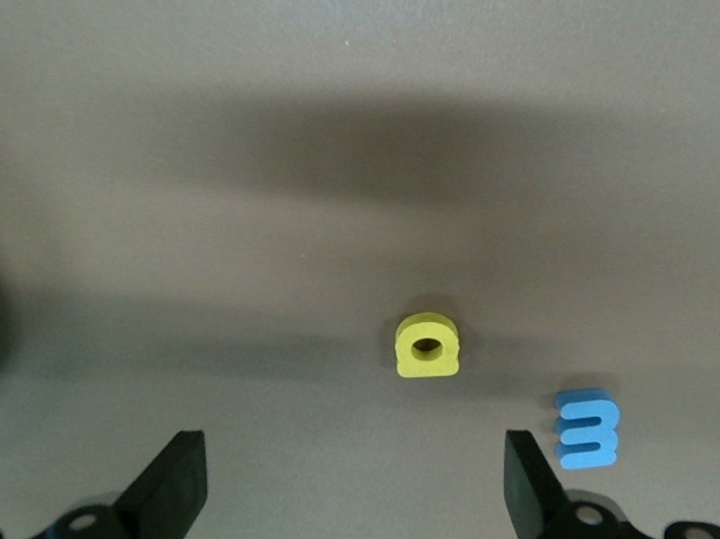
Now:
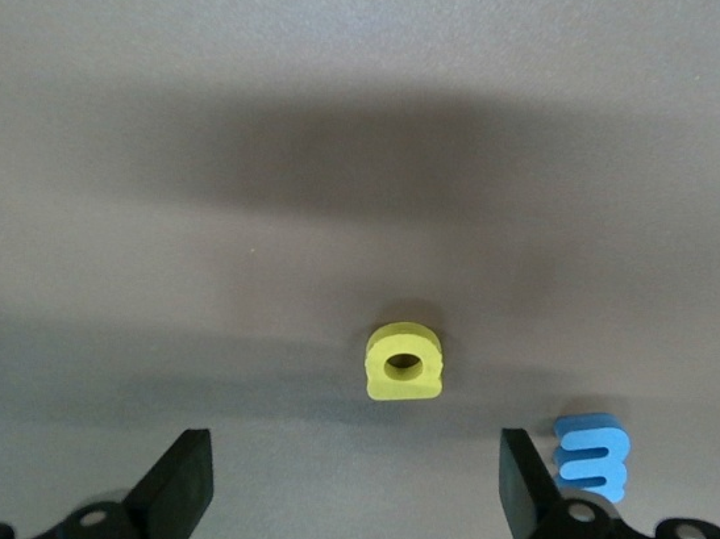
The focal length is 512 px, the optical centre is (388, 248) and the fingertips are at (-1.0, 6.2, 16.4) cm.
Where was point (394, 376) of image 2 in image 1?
[419, 357]
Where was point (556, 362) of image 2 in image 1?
[557, 344]
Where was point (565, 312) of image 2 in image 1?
[562, 301]
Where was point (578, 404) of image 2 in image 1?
[575, 380]
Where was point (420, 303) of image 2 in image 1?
[440, 295]
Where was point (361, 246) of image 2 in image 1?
[385, 238]
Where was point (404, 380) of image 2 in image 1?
[428, 361]
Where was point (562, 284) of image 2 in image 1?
[560, 277]
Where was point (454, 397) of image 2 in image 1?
[469, 374]
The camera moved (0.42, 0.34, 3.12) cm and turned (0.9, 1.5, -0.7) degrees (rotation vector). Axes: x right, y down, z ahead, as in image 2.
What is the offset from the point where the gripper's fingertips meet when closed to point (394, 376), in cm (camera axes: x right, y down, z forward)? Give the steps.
Match in image 1: (419, 357)
Lens distortion: small, but there's too little parallax to triangulate reliably
Depth ≈ 16.0 cm
Right of the camera = (x − centre x) × depth / focal length = (394 − 388) × 16.0 / 512 = 0.2 cm
Down from the camera = (y − centre y) × depth / focal length = (376 − 248) × 16.0 / 512 = 4.0 cm
From the fingertips = (right, down, depth) − fingertips = (0.2, 4.0, 16.0) − (-1.0, 6.2, 16.4) = (1.2, -2.2, -0.4) cm
Between the fingers? no
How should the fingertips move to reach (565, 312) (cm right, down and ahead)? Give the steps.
Match in image 1: (562, 301)
Lens distortion: small
Corrected for the turn = (562, 301) rotated by (-0.9, -1.5, 0.7) degrees = (547, 311)
Shift in x = 547 − 565 = -18 px
Pixels from centre = 547 − 388 = 159 px
Depth = (focal length × move right − pixels from centre × move ahead) / shift = (512 × 0.42 − 159 × 3.12) / (-18) = (215.04 − 496.08) / (-18) = -281.04 / (-18) = 15.6 cm
Right of the camera = (x − centre x) × depth / focal length = (565 − 388) × 15.6 / 512 = 5.4 cm
Down from the camera = (y − centre y) × depth / focal length = (312 − 248) × 15.6 / 512 = 1.9 cm
From the fingertips = (right, down, depth) − fingertips = (5.4, 1.9, 15.6) − (-1.0, 6.2, 16.4) = (6.4, -4.3, -0.8) cm
Between the fingers? no
